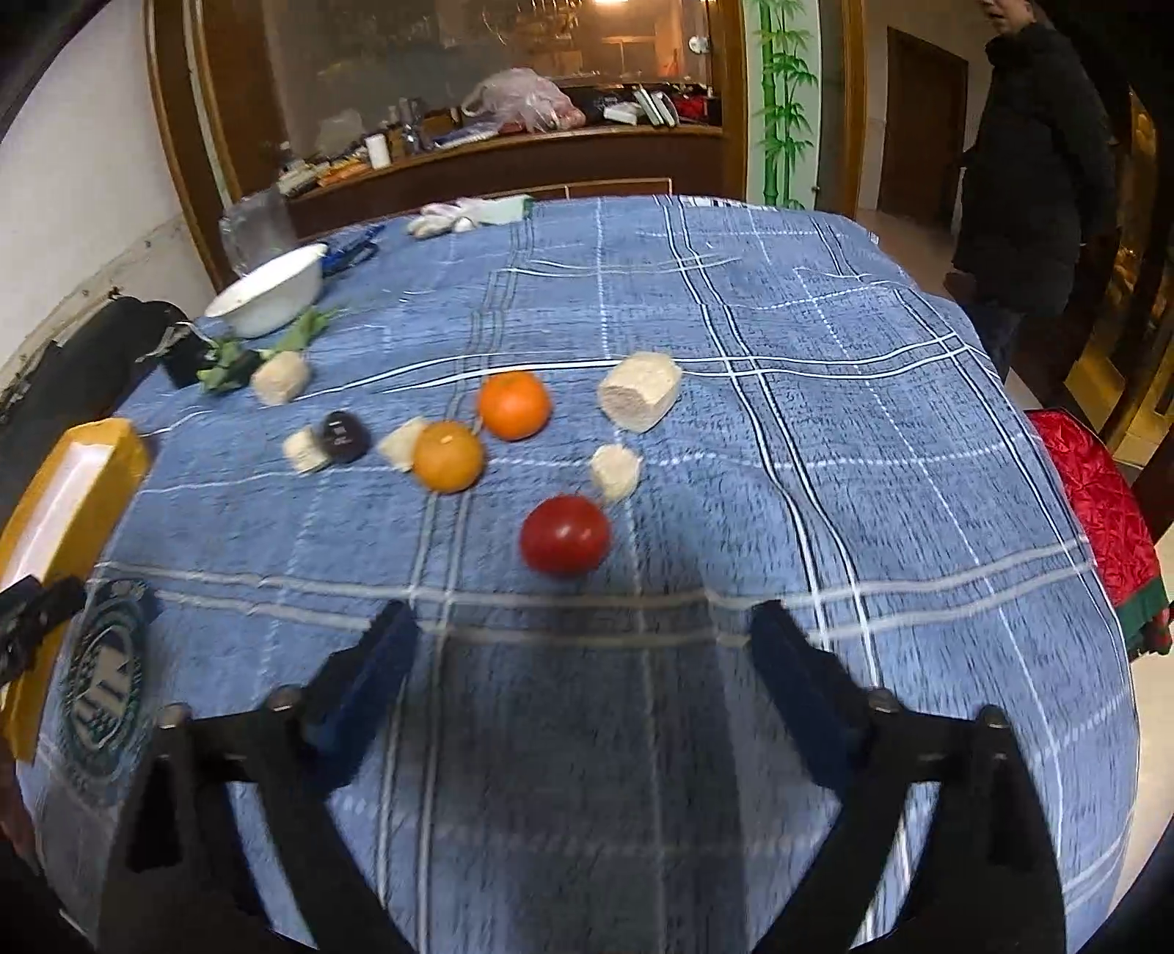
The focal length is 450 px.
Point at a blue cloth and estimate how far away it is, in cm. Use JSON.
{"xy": [580, 773], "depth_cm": 11.8}
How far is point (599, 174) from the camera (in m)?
0.71
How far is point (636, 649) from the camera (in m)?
0.14
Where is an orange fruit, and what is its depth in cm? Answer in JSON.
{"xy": [515, 402], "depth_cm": 20.4}
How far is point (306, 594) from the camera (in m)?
0.17
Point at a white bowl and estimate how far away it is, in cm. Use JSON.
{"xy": [271, 296], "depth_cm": 32.9}
